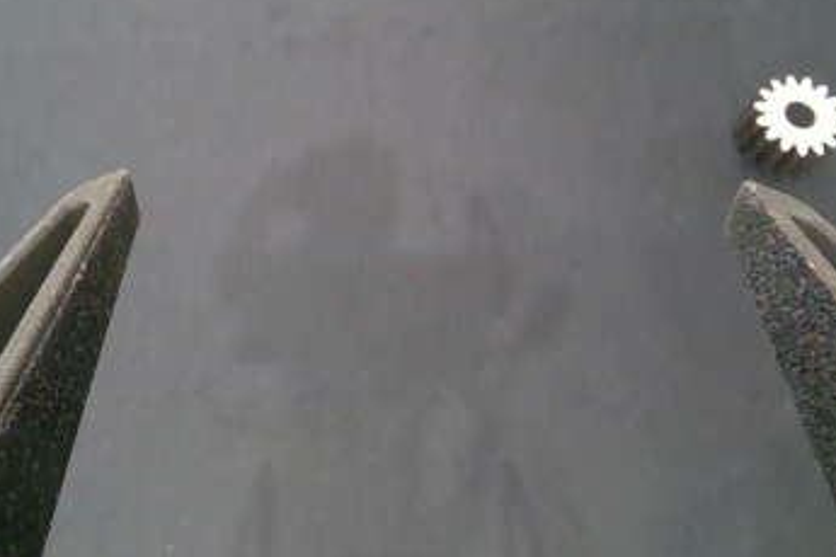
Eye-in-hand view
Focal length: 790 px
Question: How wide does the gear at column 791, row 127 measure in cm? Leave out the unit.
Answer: 3.7

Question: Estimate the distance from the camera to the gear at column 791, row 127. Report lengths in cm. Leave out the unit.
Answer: 36.7

